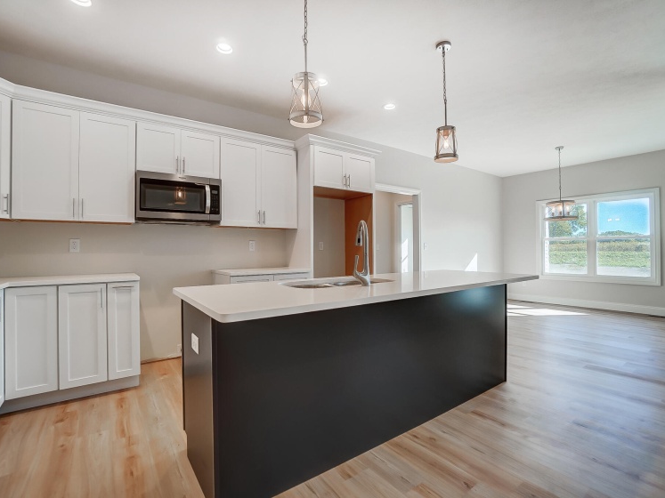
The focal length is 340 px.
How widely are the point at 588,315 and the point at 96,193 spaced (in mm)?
7041

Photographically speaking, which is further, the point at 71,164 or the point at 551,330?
the point at 551,330

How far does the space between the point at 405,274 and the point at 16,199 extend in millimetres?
3072

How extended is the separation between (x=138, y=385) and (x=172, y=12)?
2825 millimetres

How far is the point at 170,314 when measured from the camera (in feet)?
11.3

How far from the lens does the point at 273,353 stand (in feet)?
5.13

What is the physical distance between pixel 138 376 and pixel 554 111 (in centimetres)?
514

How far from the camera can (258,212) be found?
144 inches

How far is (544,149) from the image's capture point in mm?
5580

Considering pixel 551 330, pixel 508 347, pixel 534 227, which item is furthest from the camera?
pixel 534 227

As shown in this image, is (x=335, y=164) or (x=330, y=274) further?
(x=330, y=274)

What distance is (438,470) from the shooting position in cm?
175

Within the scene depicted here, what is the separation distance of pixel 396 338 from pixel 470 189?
5601 mm

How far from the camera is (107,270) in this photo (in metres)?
3.11

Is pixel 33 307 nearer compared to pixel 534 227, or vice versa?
pixel 33 307

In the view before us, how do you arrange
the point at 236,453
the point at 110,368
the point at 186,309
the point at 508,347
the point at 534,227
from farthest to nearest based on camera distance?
the point at 534,227 > the point at 508,347 > the point at 110,368 > the point at 186,309 > the point at 236,453

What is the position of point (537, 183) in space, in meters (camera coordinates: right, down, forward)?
(4.24, -1.35, 7.12)

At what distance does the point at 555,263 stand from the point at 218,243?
6.60m

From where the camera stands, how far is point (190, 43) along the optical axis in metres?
2.60

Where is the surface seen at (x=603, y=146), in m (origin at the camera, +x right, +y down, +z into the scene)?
(4.25, -1.61, 5.40)

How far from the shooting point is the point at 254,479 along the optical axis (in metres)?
1.51

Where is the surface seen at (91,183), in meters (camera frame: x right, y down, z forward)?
(-1.98, -0.54, 2.79)

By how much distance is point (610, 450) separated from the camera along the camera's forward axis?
1.92 m
